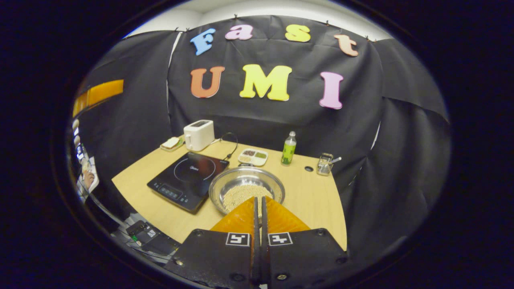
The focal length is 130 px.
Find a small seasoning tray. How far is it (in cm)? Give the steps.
Pixel: (253, 157)
Edge pixels: (240, 154), (266, 160)
Size in the image = sqrt((266 - 240)**2 + (160 - 154)**2) = 27 px
Real size ~ 16.1 cm
Depth = focal length * real size / size in the image = 130 * 16.1 / 27 = 77.5 cm
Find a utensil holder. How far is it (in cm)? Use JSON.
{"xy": [324, 163], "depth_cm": 64.2}
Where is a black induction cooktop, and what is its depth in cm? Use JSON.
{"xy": [188, 174], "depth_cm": 48.3}
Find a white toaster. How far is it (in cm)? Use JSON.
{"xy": [198, 134], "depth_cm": 71.6}
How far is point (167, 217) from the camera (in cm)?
31.1
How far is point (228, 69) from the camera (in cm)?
79.6
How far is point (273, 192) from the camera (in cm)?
50.0
